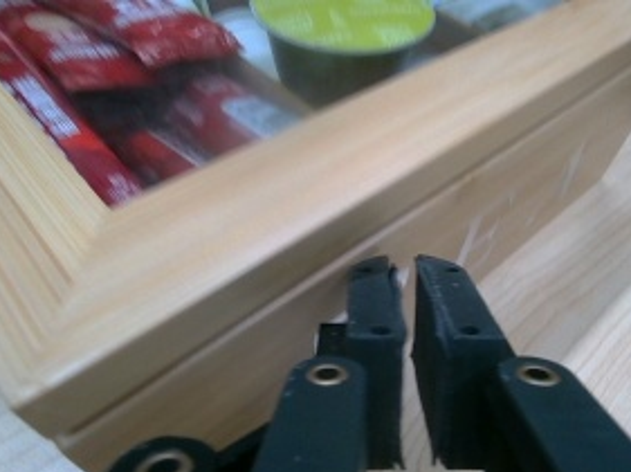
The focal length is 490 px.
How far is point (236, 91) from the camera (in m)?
0.13
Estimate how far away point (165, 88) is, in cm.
12.4
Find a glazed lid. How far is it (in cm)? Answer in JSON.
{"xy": [328, 25], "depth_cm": 13.3}
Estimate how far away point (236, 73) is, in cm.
13.3
